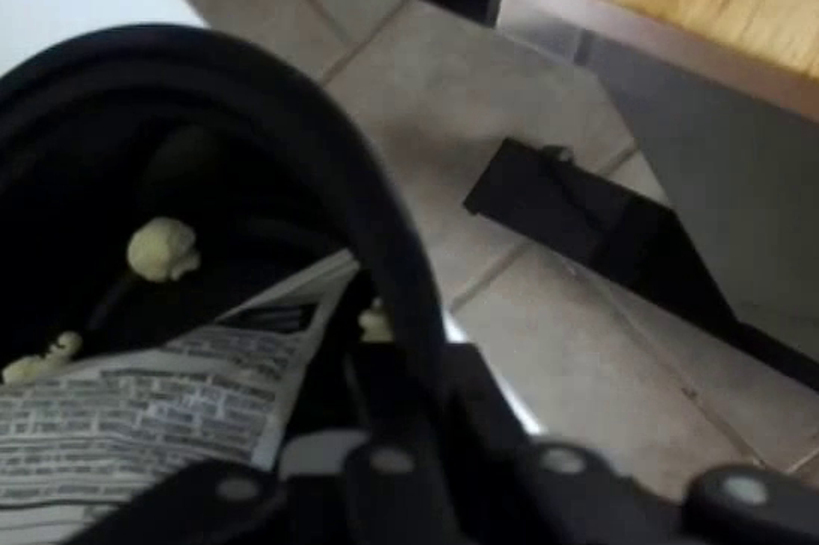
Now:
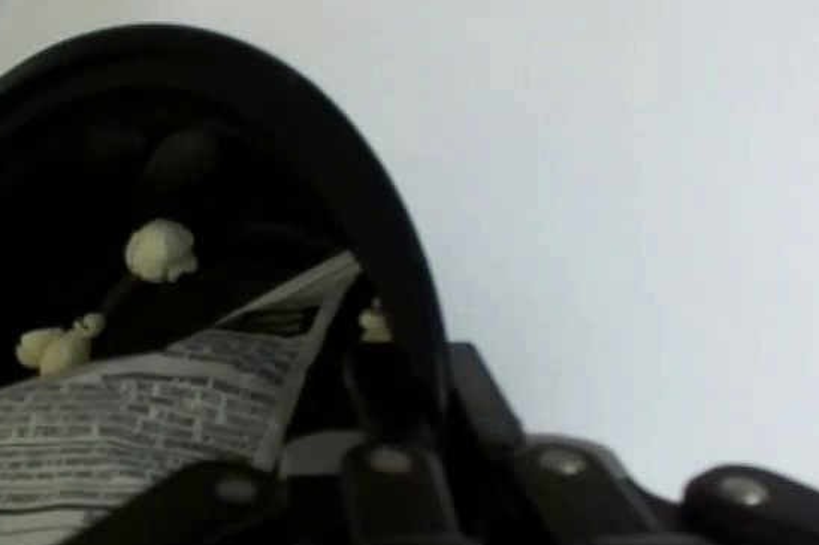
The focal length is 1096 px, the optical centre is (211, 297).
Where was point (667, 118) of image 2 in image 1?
[31, 27]
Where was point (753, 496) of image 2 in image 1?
on the gripper
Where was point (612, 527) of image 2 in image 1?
on the gripper
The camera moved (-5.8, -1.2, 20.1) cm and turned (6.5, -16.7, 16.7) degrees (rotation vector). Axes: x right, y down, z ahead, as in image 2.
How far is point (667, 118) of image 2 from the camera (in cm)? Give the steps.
Match in image 1: (31, 27)
Lens distortion: small
With the camera's turn undone = (31, 27) rotated by (-6.5, 16.7, -16.7) degrees = (299, 173)
Shift in x = 299 - 667 = -368 px
Pixels from centre = 299 - 211 = 88 px
Depth = (focal length · move right - pixels from centre · move ahead) / shift = (1096 · (-5.8) - 88 · 20.1) / (-368) = (-6356.8 - 1768.8) / (-368) = -8125.6 / (-368) = 22.1 cm
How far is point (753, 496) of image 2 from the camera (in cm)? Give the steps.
Match in image 1: it moves with the camera, so can't triangulate
Estimated depth ≈ 11.8 cm
